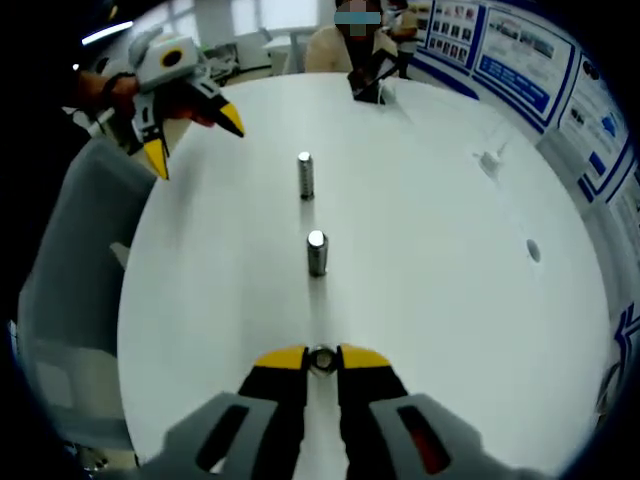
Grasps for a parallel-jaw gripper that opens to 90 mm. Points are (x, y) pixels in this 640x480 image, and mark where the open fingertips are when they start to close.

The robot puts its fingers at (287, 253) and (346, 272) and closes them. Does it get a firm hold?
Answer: Yes

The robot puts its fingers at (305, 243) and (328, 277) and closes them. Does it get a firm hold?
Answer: Yes

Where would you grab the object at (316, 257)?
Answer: [[301, 286], [333, 233]]

